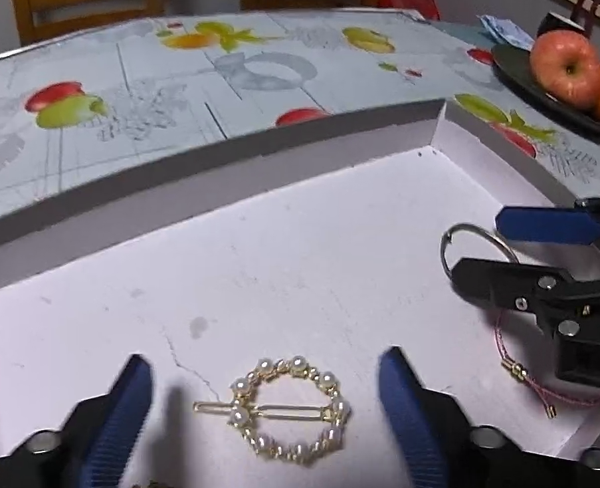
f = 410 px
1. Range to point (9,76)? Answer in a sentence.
From where the picture was taken, point (9,76) is about 30.8 centimeters away.
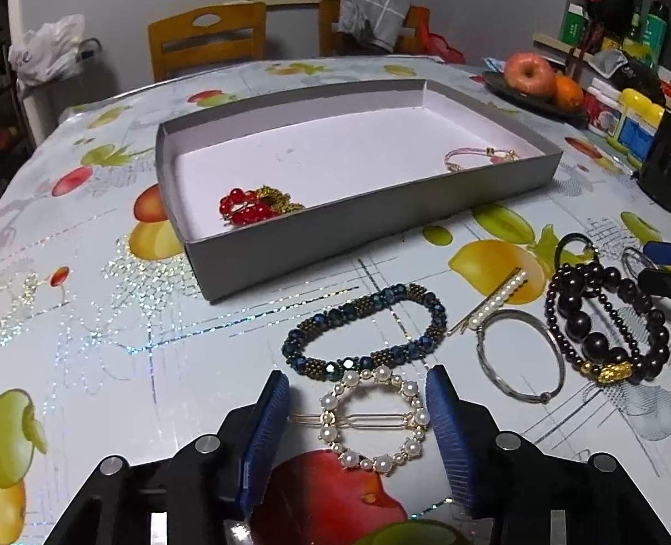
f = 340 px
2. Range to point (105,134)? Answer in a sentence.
From where the picture was taken, point (105,134) is about 34.6 centimeters away.
